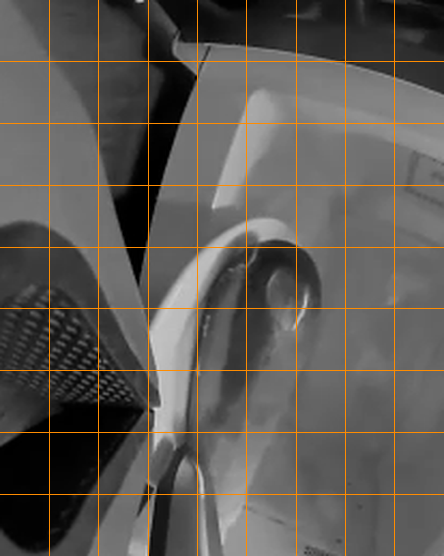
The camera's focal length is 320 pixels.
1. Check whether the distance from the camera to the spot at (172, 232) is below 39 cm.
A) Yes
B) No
A)
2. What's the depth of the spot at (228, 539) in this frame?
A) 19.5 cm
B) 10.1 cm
A)
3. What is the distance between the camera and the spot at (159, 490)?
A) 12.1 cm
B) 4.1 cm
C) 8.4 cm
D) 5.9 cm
A)
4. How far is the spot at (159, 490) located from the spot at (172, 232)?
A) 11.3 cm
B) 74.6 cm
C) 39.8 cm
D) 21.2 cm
A)
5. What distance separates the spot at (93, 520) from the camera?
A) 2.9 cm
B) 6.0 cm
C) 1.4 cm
B)
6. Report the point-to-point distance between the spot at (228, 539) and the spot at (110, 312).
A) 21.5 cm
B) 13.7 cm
A)
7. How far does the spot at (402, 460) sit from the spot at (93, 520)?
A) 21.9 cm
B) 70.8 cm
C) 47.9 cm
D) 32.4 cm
D)
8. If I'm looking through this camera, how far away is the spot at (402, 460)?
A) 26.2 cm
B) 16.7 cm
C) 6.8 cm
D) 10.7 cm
A)
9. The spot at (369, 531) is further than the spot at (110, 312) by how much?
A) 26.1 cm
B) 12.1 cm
B)
